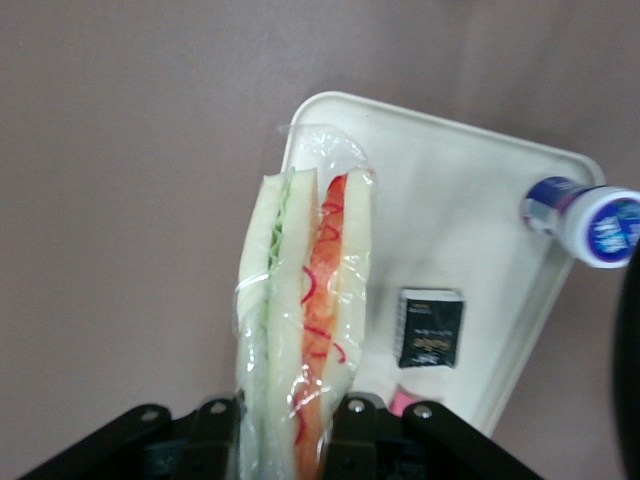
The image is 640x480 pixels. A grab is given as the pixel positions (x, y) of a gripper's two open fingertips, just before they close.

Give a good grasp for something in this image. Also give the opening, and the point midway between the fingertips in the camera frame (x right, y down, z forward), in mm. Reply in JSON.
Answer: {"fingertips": [[386, 306], [468, 303]], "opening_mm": 75, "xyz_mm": [95, 60, 355]}

